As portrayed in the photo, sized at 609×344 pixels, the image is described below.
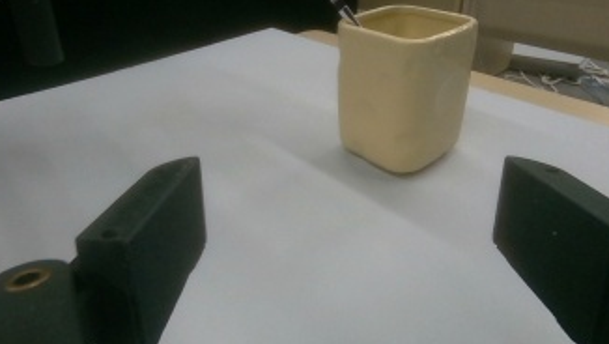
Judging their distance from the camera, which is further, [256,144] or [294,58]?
[294,58]

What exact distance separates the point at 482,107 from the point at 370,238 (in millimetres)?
224

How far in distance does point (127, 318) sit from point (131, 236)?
0.047 ft

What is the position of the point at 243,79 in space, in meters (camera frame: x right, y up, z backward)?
(-0.076, 0.116, -0.505)

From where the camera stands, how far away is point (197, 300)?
0.797 ft

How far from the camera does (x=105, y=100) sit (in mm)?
478

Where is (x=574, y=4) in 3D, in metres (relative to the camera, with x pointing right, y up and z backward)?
(0.901, 0.558, -1.301)

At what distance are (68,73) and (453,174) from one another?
0.726 metres

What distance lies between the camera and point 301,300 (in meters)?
0.239

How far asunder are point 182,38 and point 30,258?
0.731 m

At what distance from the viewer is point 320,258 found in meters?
0.263

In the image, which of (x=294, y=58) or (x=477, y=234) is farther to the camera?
(x=294, y=58)

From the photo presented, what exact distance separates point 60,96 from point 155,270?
512 millimetres

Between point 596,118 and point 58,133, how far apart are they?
0.568 m

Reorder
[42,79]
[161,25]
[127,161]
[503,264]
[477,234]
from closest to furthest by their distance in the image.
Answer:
[503,264]
[477,234]
[127,161]
[42,79]
[161,25]

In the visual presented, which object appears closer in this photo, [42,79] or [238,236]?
[238,236]

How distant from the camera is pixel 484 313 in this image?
0.738 ft

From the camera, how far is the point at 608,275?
63 mm

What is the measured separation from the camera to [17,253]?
28.2 cm

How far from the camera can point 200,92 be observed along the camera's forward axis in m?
0.481

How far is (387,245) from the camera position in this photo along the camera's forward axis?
0.269 metres

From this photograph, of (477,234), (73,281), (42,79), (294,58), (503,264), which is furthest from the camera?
(42,79)

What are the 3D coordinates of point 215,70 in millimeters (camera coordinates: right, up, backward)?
(-118, 136, -537)
